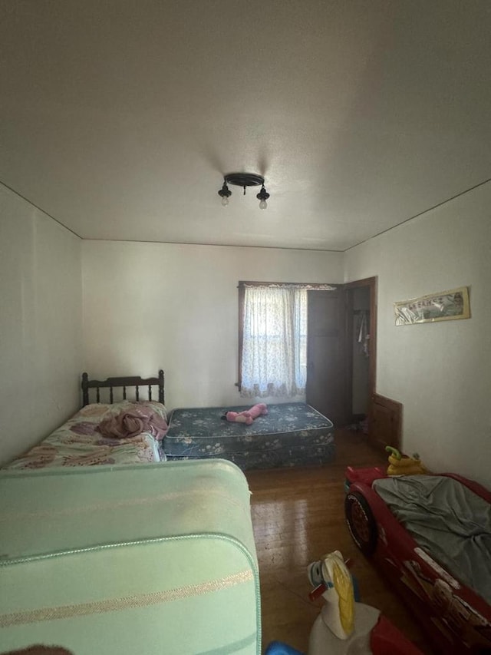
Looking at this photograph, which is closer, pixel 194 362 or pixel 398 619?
pixel 398 619

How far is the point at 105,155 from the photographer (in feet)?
5.13

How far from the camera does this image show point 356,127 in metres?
1.32

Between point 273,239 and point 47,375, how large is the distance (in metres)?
2.72

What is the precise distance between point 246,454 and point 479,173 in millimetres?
2933

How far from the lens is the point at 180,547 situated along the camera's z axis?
43cm

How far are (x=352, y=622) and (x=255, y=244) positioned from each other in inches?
131

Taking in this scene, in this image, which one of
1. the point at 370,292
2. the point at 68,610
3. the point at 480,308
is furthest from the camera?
the point at 370,292

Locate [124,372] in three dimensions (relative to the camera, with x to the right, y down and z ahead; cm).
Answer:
(-150, 56, 338)

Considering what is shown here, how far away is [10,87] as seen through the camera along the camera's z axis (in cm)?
110

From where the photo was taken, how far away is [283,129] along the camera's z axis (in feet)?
4.43

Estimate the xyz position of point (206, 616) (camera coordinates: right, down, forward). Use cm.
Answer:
(-6, 45, 42)

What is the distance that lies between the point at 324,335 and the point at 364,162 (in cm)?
247

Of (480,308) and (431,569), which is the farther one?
(480,308)

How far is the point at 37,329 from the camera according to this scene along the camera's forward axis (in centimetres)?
229

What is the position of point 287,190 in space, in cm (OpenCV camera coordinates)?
(31, -100, 200)

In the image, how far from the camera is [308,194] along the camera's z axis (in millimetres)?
2059

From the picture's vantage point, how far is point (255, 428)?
2963 millimetres

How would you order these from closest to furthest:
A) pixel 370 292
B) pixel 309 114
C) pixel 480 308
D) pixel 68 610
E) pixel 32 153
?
1. pixel 68 610
2. pixel 309 114
3. pixel 32 153
4. pixel 480 308
5. pixel 370 292

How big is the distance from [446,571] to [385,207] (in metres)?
2.39

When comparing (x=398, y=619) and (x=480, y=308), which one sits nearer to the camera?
(x=398, y=619)

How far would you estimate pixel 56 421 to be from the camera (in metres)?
2.62

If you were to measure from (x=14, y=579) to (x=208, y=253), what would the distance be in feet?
11.2
